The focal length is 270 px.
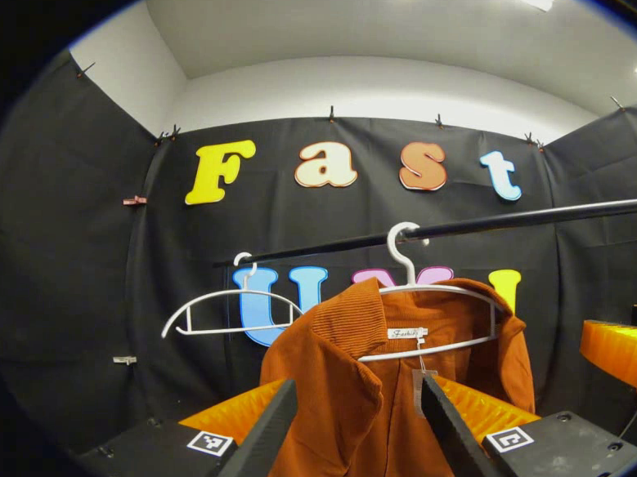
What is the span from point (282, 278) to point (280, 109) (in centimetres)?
101.6

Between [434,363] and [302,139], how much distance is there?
1.04m

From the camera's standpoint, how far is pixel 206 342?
2.736 feet

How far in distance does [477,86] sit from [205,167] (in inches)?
68.16

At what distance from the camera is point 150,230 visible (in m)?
0.95

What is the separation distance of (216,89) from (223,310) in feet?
5.56

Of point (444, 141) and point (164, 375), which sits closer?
point (164, 375)

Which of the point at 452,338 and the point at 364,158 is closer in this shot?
the point at 452,338

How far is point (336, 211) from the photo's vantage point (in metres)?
0.96

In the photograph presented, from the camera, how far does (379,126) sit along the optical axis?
1067 millimetres

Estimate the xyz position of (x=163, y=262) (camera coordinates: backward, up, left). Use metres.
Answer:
(-0.913, -0.092, 0.628)

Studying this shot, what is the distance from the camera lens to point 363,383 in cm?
24.3

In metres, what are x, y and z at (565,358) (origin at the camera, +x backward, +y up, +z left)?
(-0.592, -0.550, -1.007)

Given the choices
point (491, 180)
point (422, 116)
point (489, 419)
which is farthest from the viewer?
point (422, 116)

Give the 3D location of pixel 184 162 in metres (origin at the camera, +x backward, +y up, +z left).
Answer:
(-1.036, 0.397, 0.618)

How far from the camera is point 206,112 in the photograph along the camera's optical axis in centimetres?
138.4

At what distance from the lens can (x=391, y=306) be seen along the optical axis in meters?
0.34

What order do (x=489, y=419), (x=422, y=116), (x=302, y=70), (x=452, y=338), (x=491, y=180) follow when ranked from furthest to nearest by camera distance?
(x=302, y=70) > (x=422, y=116) > (x=491, y=180) > (x=452, y=338) > (x=489, y=419)

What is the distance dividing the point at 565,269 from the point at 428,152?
856mm

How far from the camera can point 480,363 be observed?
0.30m

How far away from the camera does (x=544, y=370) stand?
64.4 centimetres

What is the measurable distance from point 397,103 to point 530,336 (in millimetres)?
1399
